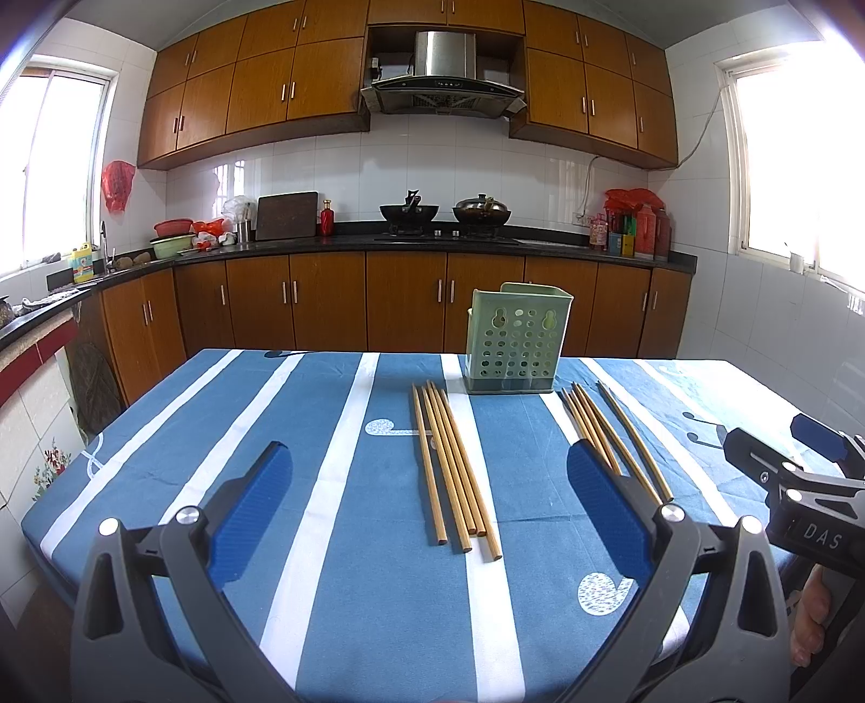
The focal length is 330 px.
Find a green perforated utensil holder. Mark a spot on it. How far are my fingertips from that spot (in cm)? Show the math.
Where the fingertips would meet: at (431, 439), depth ≈ 13.1 cm
Green perforated utensil holder: at (517, 346), depth ≈ 42.7 cm
Forward = object depth - fingertip depth = 42.7 - 13.1 = 29.6 cm
Right of the fingertips ≈ 11.2 cm
Down from the fingertips ≈ -4.3 cm
Distance = √(forward² + right² + down²) = √(29.6² + 11.2² + (-4.3)²) = 31.9 cm
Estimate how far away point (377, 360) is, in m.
0.54
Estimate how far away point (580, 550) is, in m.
0.21
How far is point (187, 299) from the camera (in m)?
1.48
